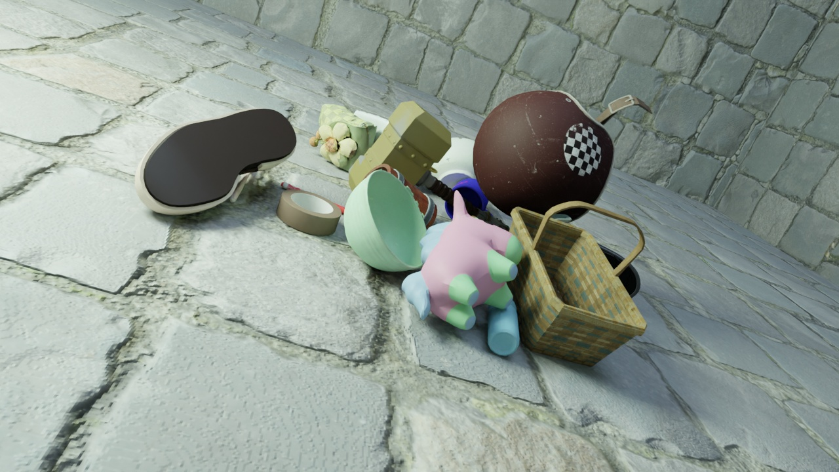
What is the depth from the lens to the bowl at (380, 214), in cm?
86.0
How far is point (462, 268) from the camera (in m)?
0.757
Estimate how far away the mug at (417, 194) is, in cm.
96.8
